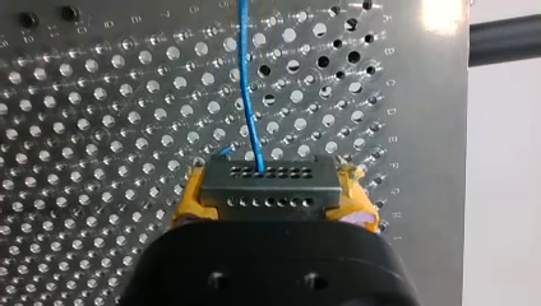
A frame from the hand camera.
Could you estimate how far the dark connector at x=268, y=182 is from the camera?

approx. 4.7 in

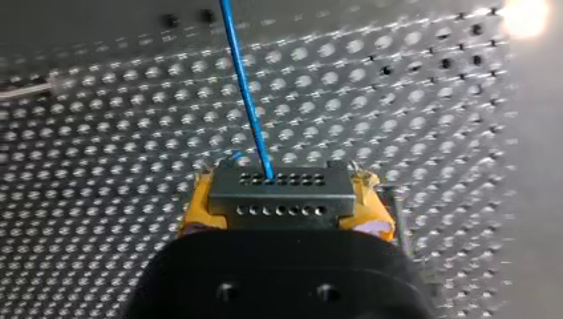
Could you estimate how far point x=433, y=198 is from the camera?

approx. 12.4 in

